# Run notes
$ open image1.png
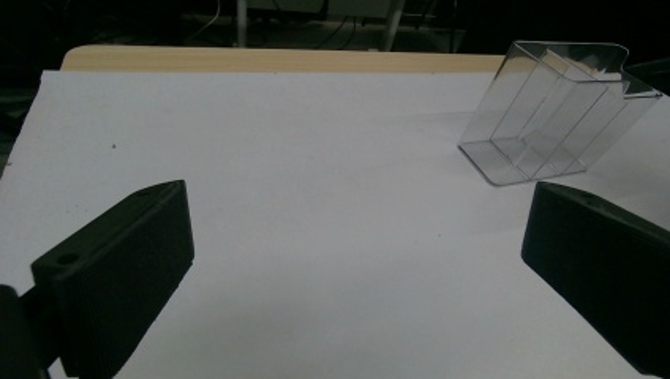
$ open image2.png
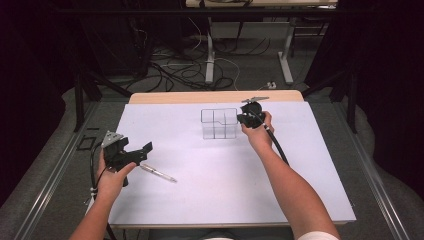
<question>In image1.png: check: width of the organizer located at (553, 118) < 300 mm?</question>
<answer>yes</answer>
